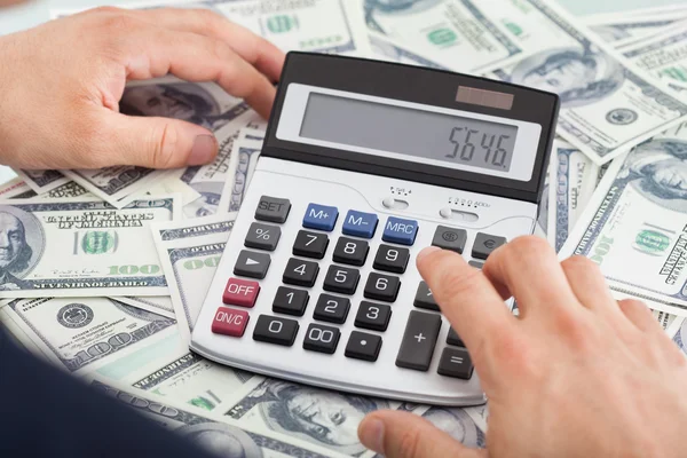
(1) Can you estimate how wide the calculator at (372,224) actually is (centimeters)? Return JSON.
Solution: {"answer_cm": 14.2}
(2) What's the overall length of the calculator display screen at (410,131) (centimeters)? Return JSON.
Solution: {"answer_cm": 10.8}
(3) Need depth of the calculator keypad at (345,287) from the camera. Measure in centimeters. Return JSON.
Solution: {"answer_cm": 69.3}
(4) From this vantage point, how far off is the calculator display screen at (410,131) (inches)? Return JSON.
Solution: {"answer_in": 29.5}
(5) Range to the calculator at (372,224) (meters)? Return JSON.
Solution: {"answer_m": 0.719}
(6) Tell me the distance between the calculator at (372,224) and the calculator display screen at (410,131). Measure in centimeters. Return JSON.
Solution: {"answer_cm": 6.0}
